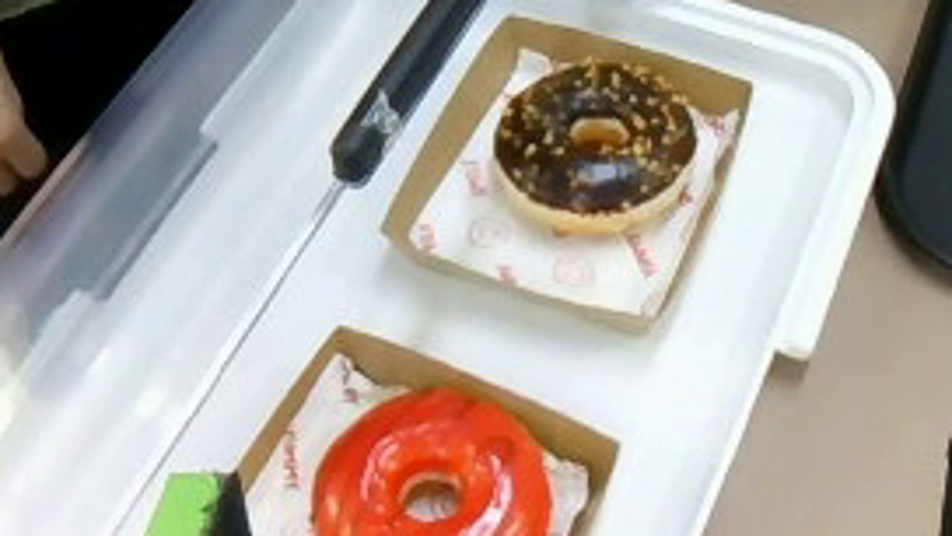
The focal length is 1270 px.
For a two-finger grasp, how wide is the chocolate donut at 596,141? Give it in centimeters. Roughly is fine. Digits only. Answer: 9
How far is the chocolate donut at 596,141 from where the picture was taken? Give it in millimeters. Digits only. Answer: 583
